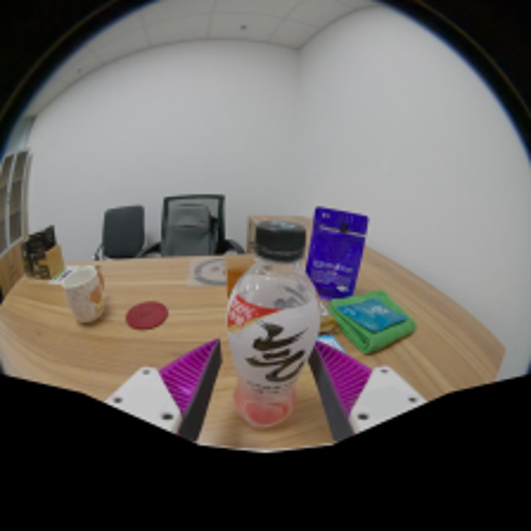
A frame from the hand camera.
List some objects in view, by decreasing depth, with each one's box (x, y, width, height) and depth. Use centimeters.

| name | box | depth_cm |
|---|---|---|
| cardboard box | [247, 216, 66, 42] | 136.5 |
| black office chair | [95, 206, 50, 55] | 124.5 |
| black office chair | [145, 194, 99, 62] | 113.9 |
| purple pouch | [306, 206, 61, 93] | 42.0 |
| red round coaster | [126, 301, 42, 29] | 33.3 |
| blue packet | [339, 299, 66, 33] | 33.0 |
| green cloth | [327, 292, 90, 61] | 28.2 |

